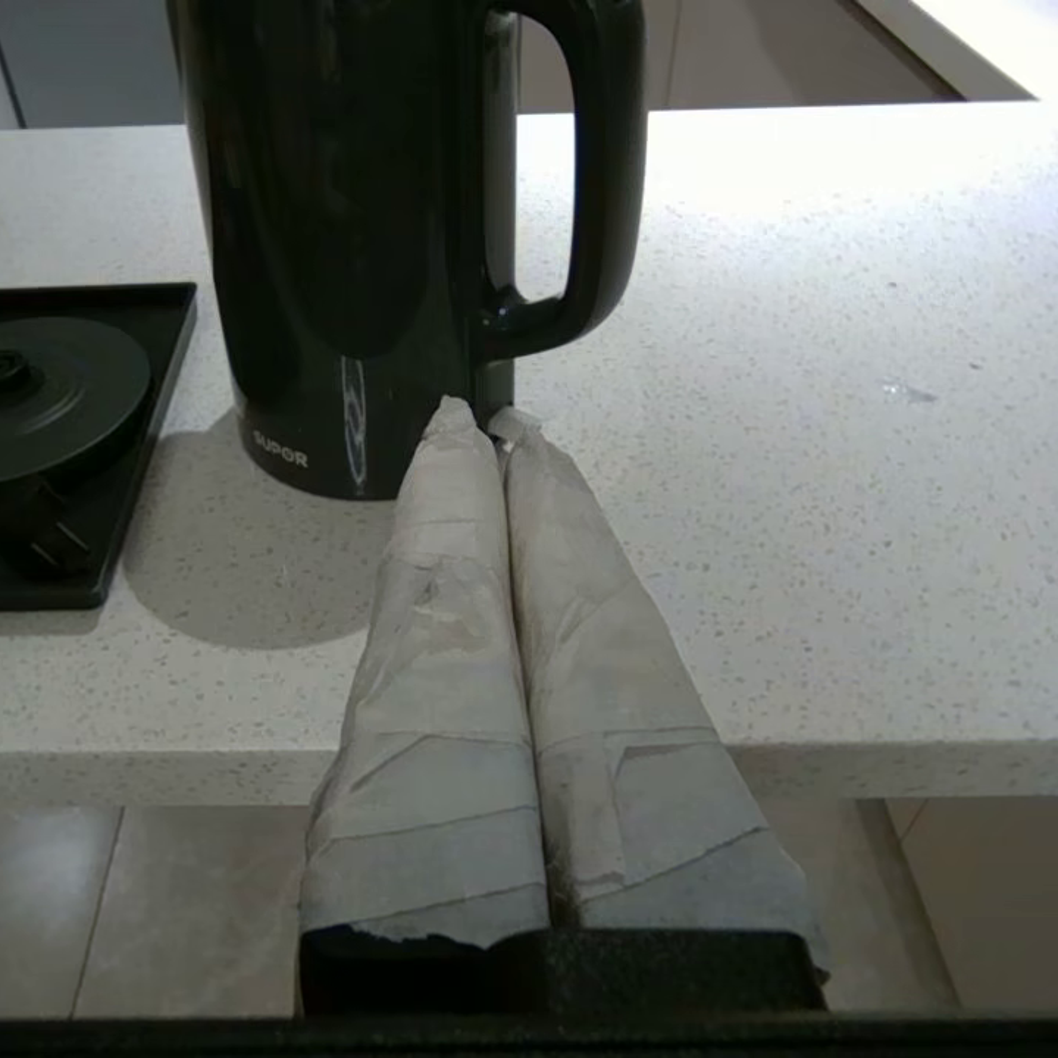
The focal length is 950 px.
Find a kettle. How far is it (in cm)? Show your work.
Position in the image: (354, 222)
Edge pixels: (210, 249), (635, 249)
Size in the image = 635 - 210 = 425 px
Real size ≈ 16.4 cm
Depth = focal length * real size / size in the image = 950 * 16.4 / 425 = 36.7 cm
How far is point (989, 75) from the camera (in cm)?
78.7
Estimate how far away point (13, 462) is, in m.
0.431
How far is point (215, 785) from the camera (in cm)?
35.4
